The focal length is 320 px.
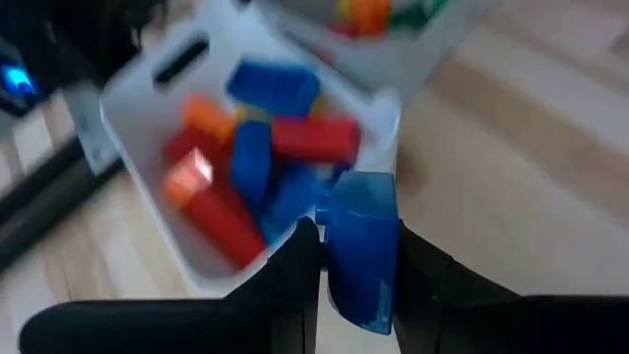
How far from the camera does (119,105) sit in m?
0.26

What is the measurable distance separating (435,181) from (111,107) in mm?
249

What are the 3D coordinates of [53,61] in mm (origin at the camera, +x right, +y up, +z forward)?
(-206, 91, 255)

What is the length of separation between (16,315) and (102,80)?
0.746ft

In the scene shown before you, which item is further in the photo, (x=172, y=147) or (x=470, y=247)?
(x=172, y=147)

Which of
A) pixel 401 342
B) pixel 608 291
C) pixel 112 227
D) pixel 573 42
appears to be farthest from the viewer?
pixel 112 227

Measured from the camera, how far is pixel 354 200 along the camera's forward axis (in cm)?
8.8

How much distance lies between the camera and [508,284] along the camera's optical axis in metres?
0.19

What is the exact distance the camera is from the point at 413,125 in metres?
0.25

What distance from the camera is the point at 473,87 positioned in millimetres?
244

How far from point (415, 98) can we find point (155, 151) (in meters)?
0.21

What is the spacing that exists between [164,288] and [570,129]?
31.7cm

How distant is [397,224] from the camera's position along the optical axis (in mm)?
78

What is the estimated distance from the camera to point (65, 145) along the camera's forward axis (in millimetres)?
338

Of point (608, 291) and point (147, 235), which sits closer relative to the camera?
point (608, 291)

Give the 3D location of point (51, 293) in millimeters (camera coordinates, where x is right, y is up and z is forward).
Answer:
(-238, -106, 290)

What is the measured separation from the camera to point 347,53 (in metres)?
0.20

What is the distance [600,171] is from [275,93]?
0.21 m

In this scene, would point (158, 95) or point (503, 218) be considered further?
point (158, 95)

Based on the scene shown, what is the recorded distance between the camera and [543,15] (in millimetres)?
249

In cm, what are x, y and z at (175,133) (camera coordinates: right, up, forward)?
(-12.3, 3.9, 28.8)

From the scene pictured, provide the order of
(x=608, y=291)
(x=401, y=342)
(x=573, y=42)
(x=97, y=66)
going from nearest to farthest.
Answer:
(x=401, y=342)
(x=608, y=291)
(x=573, y=42)
(x=97, y=66)

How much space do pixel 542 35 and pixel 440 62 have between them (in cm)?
7.8
